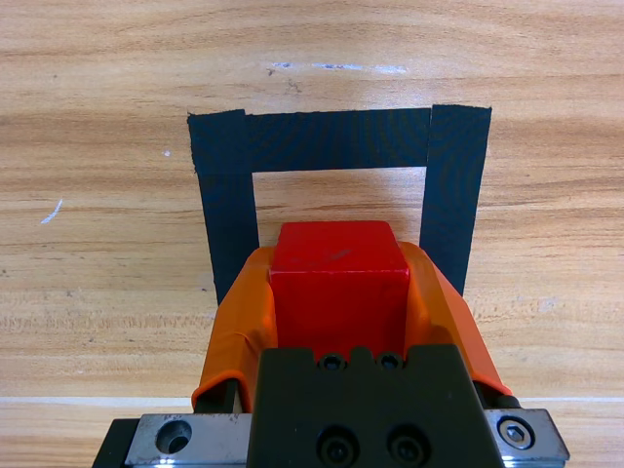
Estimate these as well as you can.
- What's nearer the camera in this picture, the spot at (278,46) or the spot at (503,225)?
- the spot at (278,46)
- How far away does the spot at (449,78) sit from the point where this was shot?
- 12.4 cm
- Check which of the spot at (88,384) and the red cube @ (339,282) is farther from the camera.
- the spot at (88,384)
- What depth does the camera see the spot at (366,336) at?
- 11.8 cm
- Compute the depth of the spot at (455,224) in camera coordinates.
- 14.4 cm
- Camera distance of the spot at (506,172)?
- 13.6 cm
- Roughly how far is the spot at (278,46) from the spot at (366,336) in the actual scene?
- 9.5 cm
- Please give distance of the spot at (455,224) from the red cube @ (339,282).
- 6.0 cm
